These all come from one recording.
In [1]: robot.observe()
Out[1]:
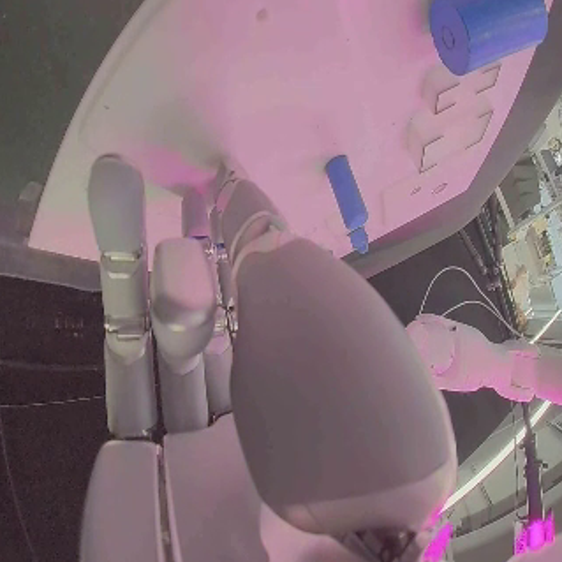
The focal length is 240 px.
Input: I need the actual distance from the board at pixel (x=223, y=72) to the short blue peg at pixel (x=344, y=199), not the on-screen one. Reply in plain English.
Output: Looks like 9.5 cm.
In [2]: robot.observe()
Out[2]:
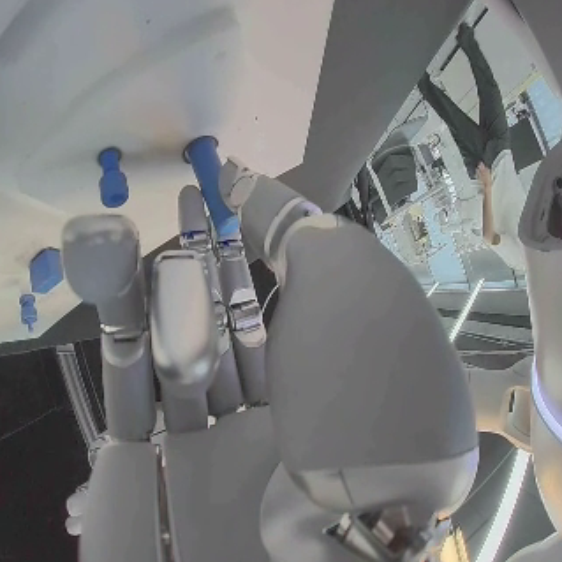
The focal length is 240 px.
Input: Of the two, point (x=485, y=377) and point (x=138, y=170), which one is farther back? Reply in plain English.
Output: That's point (x=485, y=377).
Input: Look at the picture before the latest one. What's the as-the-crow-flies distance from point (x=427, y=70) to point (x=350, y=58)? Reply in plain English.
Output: Around 5.9 cm, point to point.
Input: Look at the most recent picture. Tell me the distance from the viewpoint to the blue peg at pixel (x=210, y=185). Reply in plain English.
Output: 12.1 cm from the camera.
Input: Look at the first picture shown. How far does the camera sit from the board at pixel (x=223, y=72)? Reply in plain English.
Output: 8.9 cm.
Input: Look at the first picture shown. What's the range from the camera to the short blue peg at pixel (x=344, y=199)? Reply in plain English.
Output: About 14.6 cm from the camera.
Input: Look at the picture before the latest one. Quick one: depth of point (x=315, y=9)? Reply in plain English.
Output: The camera is 7.2 cm from point (x=315, y=9).
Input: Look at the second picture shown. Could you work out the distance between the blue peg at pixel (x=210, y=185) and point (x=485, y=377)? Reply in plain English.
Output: The distance is about 50.0 cm.
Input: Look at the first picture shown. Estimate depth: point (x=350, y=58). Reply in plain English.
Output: About 9.7 cm from the camera.
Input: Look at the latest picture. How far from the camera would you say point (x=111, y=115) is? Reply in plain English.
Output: The camera is 7.5 cm from point (x=111, y=115).
